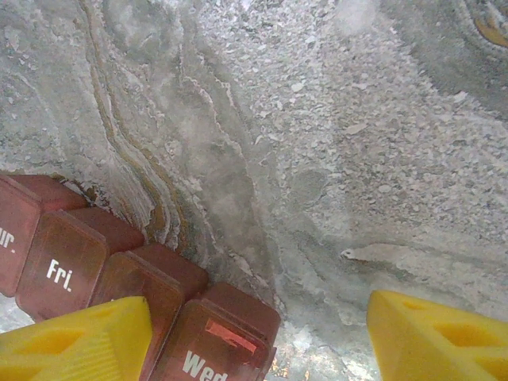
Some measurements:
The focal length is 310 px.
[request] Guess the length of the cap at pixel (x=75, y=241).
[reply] Maybe 4.3 centimeters.
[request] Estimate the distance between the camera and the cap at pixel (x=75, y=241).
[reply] 9.9 centimeters.
